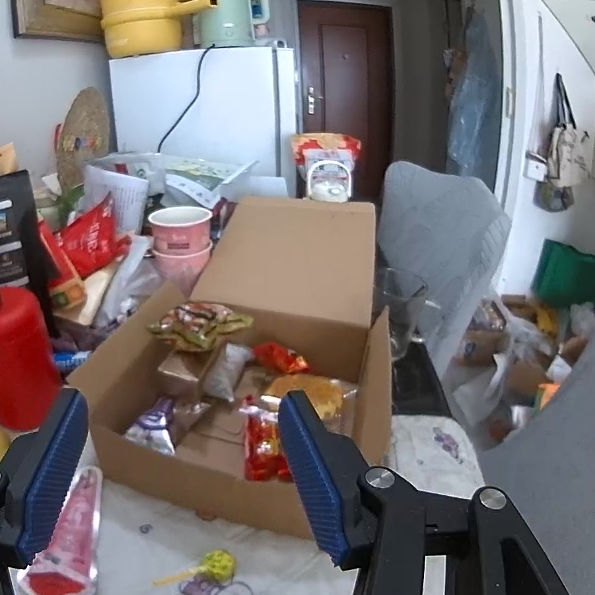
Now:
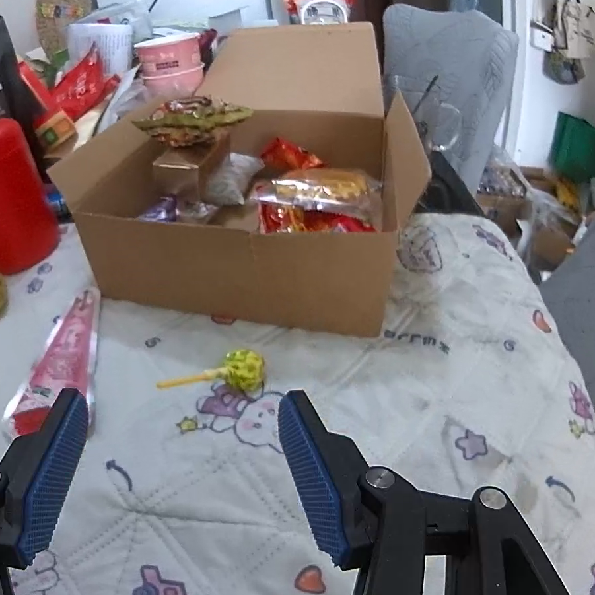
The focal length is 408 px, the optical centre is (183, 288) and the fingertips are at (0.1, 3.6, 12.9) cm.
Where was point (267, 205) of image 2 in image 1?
[254, 418]
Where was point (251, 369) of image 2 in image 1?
[224, 568]
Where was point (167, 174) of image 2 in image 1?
[169, 379]
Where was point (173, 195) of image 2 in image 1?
[172, 396]
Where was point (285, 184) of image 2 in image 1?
[272, 400]
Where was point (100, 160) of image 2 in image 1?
[112, 366]
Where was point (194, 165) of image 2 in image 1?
[194, 377]
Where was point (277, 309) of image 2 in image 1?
[250, 518]
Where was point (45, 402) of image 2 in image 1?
[57, 568]
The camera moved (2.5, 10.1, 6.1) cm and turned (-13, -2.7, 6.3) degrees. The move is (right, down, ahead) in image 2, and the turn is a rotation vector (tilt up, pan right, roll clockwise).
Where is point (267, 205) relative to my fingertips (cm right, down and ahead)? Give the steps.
Same point in image 1: (254, 418)
Lens distortion: too large to triangulate
Depth by eye ≈ 33.7 cm
Right of the camera ≈ 7.2 cm
Down from the camera ≈ -7.1 cm
From the fingertips = (right, down, depth) - fingertips = (7.2, -7.1, 33.7) - (0.1, 3.6, 12.9) = (7.1, -10.7, 20.8) cm
Between the fingers? no
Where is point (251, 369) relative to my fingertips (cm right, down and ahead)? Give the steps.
Same point in image 1: (224, 568)
Lens distortion: too large to triangulate
Depth by eye ≈ 24.7 cm
Right of the camera = (x - centre x) * depth / focal length = (251 - 183) * 24.7 / 408 = 4.1 cm
Down from the camera = (y - centre y) * depth / focal length = (369 - 288) * 24.7 / 408 = 4.9 cm
From the fingertips = (right, down, depth) - fingertips = (4.1, 4.9, 24.7) - (0.1, 3.6, 12.9) = (4.0, 1.3, 11.8) cm
Between the fingers? no
